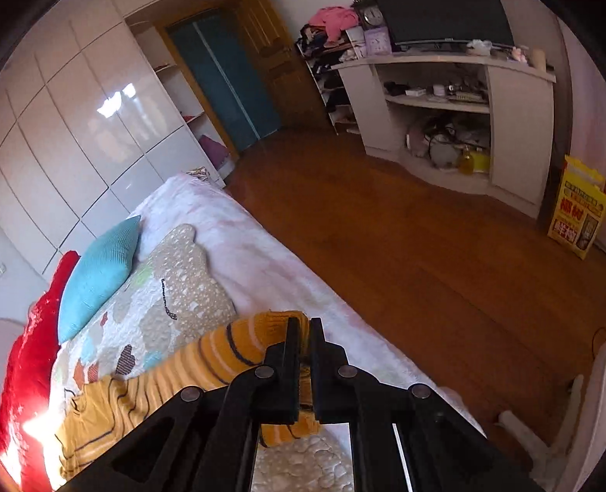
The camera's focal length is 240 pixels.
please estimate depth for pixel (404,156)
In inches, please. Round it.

Approx. 49 inches.

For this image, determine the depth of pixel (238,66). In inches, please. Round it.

Approx. 93 inches.

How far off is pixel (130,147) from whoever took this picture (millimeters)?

Approx. 1481 millimeters.

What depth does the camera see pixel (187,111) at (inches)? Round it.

Approx. 85 inches.

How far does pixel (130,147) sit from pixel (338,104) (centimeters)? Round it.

Approx. 181 centimeters.

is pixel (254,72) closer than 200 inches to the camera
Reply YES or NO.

YES.

